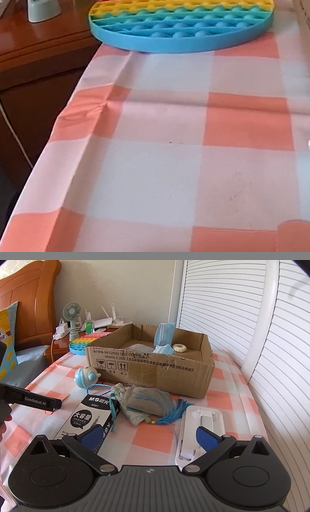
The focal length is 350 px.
Distance from the rainbow pop-it mat at (182, 9) to the wooden nightstand at (18, 45) (m)?
0.283
What's the 3D distance the surface at (43, 165) to the surface at (94, 157) (m)?
0.036
Find the depth of the surface at (207, 52). (in m)
0.299
Give me the range from the camera to the rainbow pop-it mat at (182, 9). (in m)
0.347
